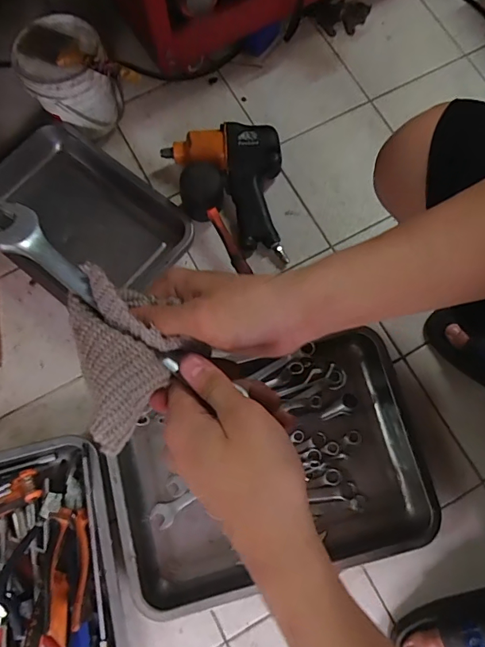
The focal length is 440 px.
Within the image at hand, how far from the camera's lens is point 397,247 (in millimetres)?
290

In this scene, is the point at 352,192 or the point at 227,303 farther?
the point at 352,192

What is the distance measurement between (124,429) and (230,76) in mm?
717

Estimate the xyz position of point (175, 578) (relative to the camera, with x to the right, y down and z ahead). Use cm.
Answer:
(-8.8, 33.4, 57.8)

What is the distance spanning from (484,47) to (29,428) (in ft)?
3.252

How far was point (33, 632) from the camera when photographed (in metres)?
0.503

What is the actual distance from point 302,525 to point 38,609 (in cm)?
45.9

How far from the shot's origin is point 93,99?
2.193 feet

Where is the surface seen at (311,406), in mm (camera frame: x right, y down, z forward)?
(96, 114, 610)

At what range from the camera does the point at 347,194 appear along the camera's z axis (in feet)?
2.387

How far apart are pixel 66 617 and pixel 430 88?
3.208 ft

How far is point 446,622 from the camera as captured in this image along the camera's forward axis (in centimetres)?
53.2

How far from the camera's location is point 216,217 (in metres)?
0.653

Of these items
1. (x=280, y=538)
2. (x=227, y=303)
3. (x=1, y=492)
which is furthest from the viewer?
(x=1, y=492)

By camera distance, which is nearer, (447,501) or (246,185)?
(447,501)

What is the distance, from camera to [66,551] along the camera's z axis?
0.577 meters

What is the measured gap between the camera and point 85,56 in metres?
0.614

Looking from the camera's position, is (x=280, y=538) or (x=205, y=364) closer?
(x=280, y=538)

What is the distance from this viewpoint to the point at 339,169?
737mm

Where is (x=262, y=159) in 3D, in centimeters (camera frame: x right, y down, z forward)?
(3.1, -25.1, 68.2)

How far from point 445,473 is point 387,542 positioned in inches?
5.13

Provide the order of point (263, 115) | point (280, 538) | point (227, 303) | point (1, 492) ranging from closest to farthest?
1. point (280, 538)
2. point (227, 303)
3. point (1, 492)
4. point (263, 115)

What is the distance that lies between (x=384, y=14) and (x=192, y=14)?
378 millimetres
